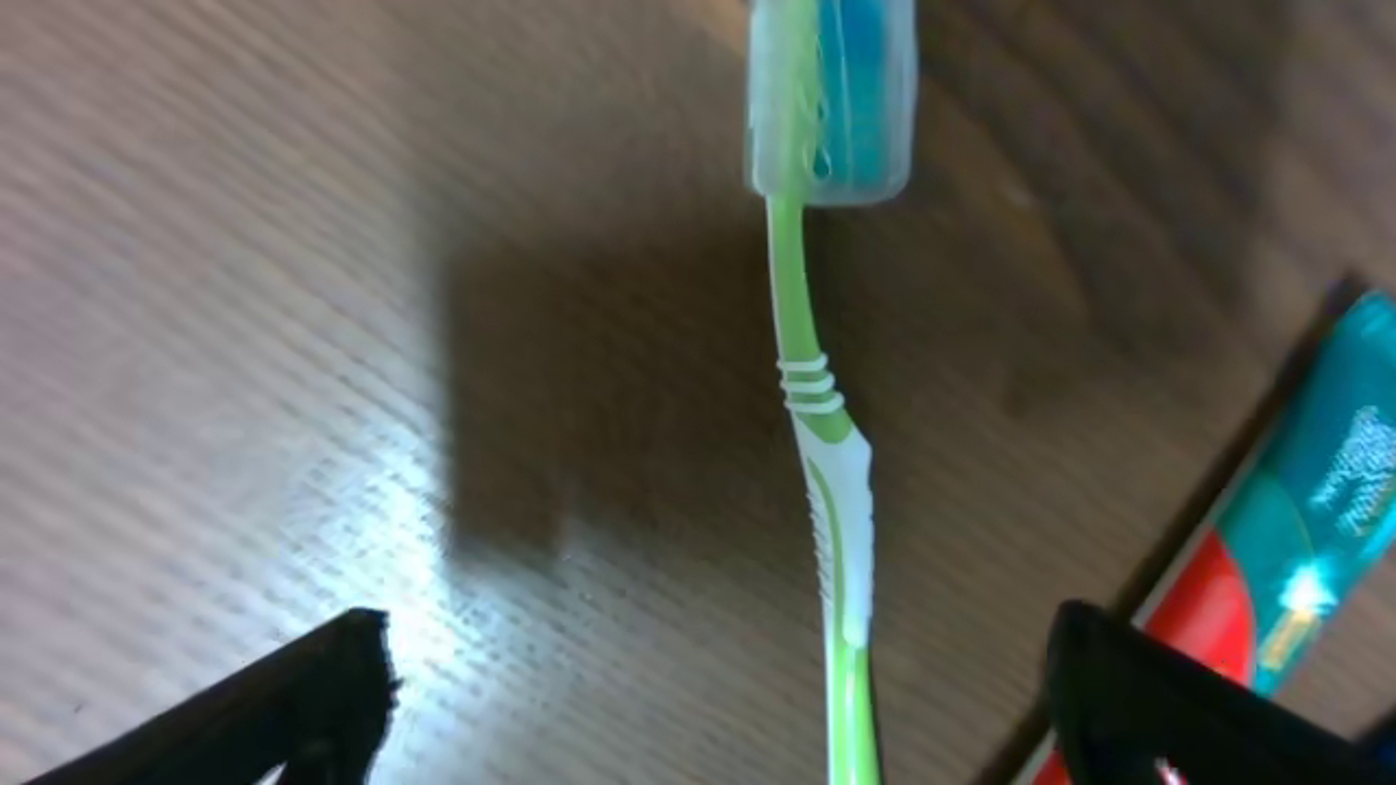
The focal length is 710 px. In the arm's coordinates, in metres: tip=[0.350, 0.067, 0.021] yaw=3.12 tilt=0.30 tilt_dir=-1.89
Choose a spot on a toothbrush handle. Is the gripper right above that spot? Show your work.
Toothbrush handle: at (829, 502)
Going straight down, the gripper lands at: (681, 549)
Gap right in the image ~ 0.024 m
Gap up in the image ~ 0.012 m
Image right, in the arm's axes = (cos(yaw), sin(yaw)) = (cos(3.12), sin(3.12)) = (-1.000, 0.022)
Image up, in the arm's axes = (-sin(yaw), cos(yaw)) = (-0.022, -1.000)
Move = gap right * image right + gap up * image up = 0.024 * (-1.000, 0.022) + 0.012 * (-0.022, -1.000) = (-0.024, -0.011) m
Goal = tip + move = (0.350, 0.067) + (-0.024, -0.011) = (0.326, 0.056) m
Length of the move = sqrt((-0.024)**2 + (-0.011)**2) = 0.026 m
Lined up (within 0.02 m)? 0.026 >= 0.02, so no
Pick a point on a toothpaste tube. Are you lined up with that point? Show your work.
Toothpaste tube: at (1288, 568)
Going straight down, the gripper lands at: (681, 549)
Gap right in the image ~ 0.103 m
Gap up in the image ~ 0.000 m
Image right, in the arm's axes = (cos(yaw), sin(yaw)) = (cos(3.12), sin(3.12)) = (-1.000, 0.022)
Image up, in the arm's axes = (-sin(yaw), cos(yaw)) = (-0.022, -1.000)
Move = gap right * image right + gap up * image up = 0.103 * (-1.000, 0.022) + 0.000 * (-0.022, -1.000) = (-0.103, 0.002) m
Goal = tip + move = (0.350, 0.067) + (-0.103, 0.002) = (0.247, 0.069) m
Length of the move = sqrt((-0.103)**2 + 0.002**2) = 0.103 m
Lined up (within 0.02 m)? 0.103 >= 0.02, so no
